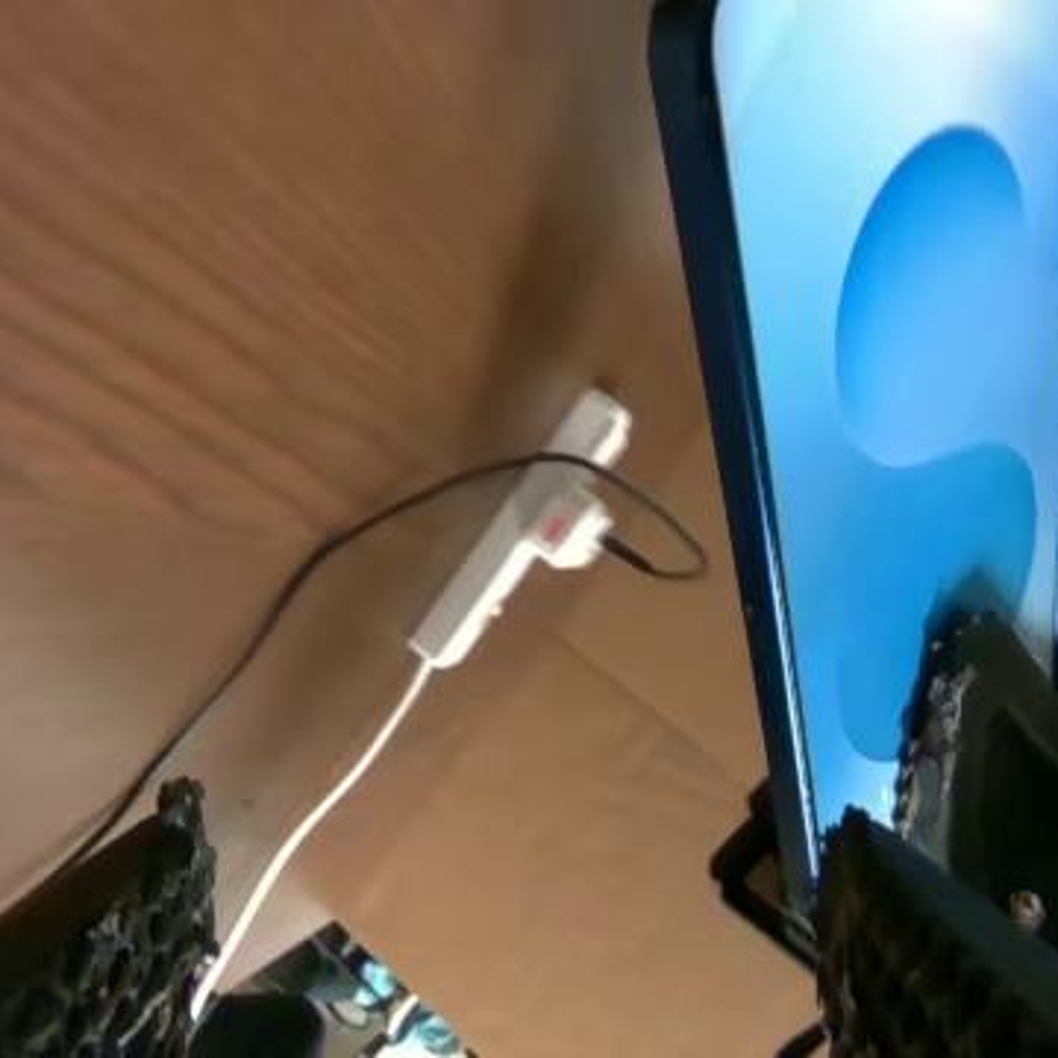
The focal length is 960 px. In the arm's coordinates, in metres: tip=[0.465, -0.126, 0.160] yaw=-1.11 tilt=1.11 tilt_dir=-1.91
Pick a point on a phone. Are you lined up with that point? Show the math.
Phone: at (883, 392)
Where the gripper would land if it went straight down: left of the image
Gap right in the image ≈ 0.072 m
Gap up in the image ≈ -0.001 m
Image right, in the arm's axes = (cos(yaw), sin(yaw)) = (cos(-1.11), sin(-1.11)) = (0.445, -0.896)
Image up, in the arm's axes = (-sin(yaw), cos(yaw)) = (0.896, 0.445)
Move = gap right × image right + gap up × image up = 0.072 × (0.445, -0.896) + (-0.001) × (0.896, 0.445) = (0.031, -0.065) m
Goal = tip + move = (0.465, -0.126) + (0.031, -0.065) = (0.496, -0.191) m
Distance to move = √(0.031² + (-0.065)²) = 0.072 m
Lined up (within 0.02 m)? 0.072 ≥ 0.02, so no
